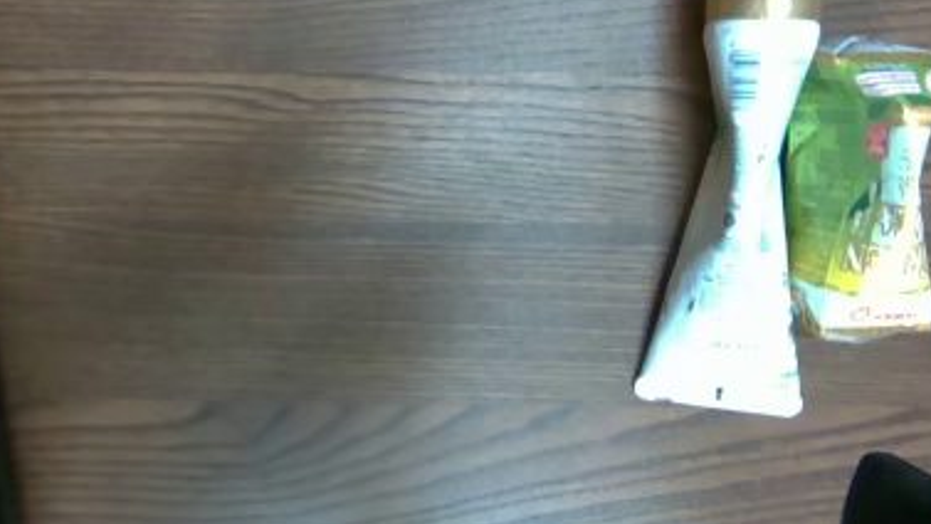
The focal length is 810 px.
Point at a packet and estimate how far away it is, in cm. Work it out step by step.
Position in the image: (875, 80)
Edge pixels: (854, 338), (872, 40)
Apparent size = √((872 - 854)² + (338 - 40)²) = 299 px
Physical size ≈ 13.2 cm
Depth = focal length × physical size / apparent size = 810 × 13.2 / 299 = 35.8 cm
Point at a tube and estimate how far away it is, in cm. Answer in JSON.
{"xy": [719, 352], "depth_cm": 37.6}
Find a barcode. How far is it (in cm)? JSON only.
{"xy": [742, 60], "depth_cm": 33.9}
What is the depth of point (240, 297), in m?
0.40
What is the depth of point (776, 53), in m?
0.33
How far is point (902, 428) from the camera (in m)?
0.41
